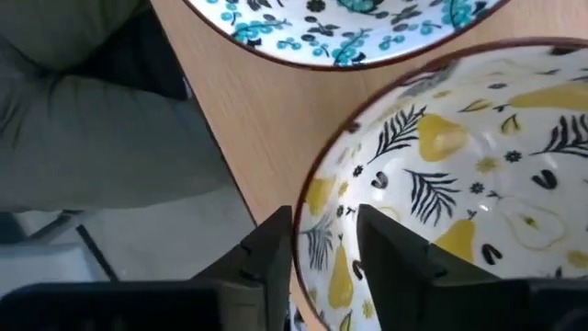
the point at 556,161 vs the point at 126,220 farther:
the point at 126,220
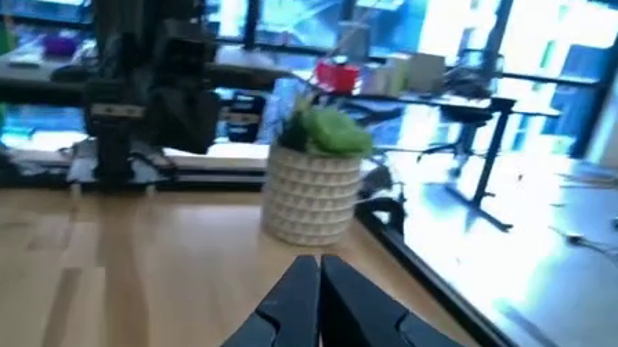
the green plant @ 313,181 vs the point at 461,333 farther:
the green plant @ 313,181
